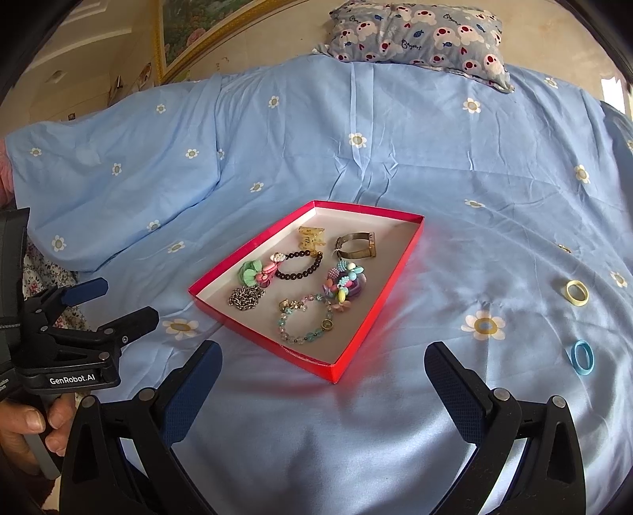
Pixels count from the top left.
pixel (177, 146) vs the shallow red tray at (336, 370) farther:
pixel (177, 146)
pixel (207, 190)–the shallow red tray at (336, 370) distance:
810 mm
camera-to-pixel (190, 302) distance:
289 mm
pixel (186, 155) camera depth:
727 mm
